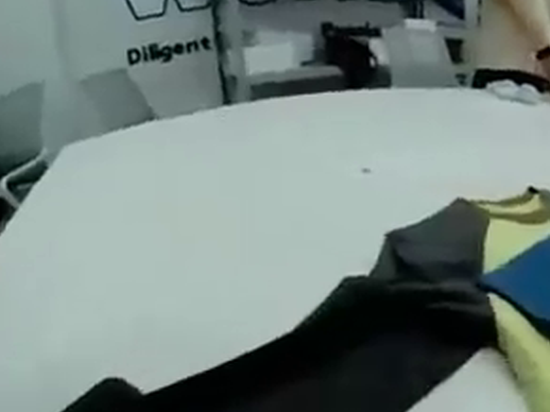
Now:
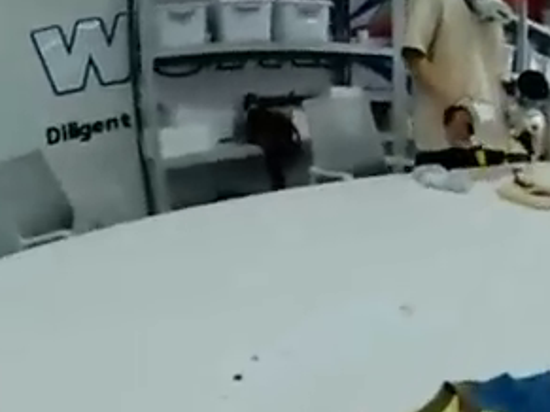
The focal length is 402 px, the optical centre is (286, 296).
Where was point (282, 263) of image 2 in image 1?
[385, 124]
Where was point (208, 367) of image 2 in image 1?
[339, 168]
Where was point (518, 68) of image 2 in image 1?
out of view
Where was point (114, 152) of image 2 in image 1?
[195, 71]
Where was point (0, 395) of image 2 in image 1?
[144, 194]
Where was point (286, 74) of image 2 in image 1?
[360, 7]
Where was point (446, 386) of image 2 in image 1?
[530, 189]
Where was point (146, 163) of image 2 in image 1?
[227, 82]
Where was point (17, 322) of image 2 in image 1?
[148, 159]
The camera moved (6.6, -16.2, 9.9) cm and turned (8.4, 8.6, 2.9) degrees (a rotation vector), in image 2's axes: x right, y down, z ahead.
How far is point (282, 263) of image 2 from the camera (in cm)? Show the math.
Match in image 1: (385, 124)
Lens distortion: too large to triangulate
Depth ~ 61.6 cm
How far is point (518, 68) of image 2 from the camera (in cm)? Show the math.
Match in image 1: out of view, so can't triangulate
Depth ~ 259.7 cm
